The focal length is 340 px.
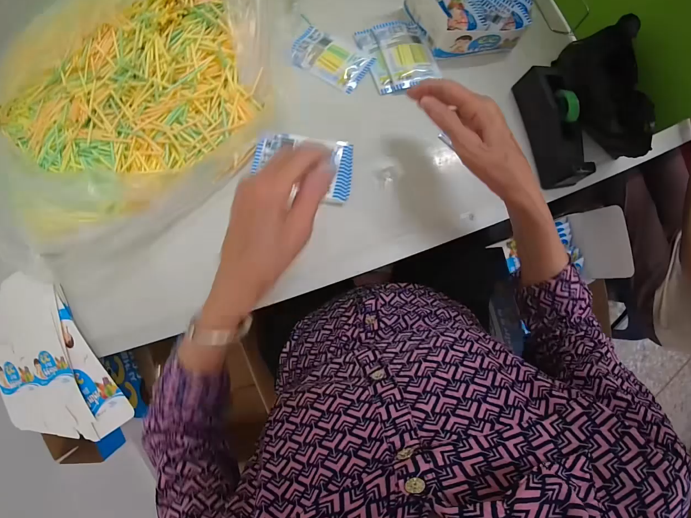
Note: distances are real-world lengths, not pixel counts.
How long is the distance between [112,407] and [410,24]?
0.685m

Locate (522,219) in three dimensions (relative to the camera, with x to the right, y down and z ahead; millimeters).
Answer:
(159, -33, 273)

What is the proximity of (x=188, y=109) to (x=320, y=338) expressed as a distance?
327 millimetres

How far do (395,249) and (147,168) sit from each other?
309 millimetres

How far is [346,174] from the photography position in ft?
1.251

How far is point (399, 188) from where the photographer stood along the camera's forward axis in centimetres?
39.5

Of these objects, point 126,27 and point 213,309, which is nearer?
point 213,309

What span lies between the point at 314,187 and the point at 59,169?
0.344m

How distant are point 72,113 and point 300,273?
0.362 metres

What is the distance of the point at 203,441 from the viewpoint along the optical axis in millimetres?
261

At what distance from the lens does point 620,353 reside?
1020mm

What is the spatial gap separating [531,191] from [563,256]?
0.276 feet

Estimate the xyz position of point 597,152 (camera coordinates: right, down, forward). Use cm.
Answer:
(39.2, -15.7, 39.7)

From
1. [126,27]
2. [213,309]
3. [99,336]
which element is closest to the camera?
[213,309]

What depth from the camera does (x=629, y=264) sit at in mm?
481

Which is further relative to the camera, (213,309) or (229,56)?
(229,56)

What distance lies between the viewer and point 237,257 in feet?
0.764

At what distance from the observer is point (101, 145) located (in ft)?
1.055

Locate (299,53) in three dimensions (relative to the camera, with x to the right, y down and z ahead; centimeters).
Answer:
(-5.4, -26.8, 38.3)

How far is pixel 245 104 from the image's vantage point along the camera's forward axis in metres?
0.361

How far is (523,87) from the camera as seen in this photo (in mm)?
366

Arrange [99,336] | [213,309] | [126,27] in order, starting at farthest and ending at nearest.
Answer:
[99,336] > [126,27] > [213,309]
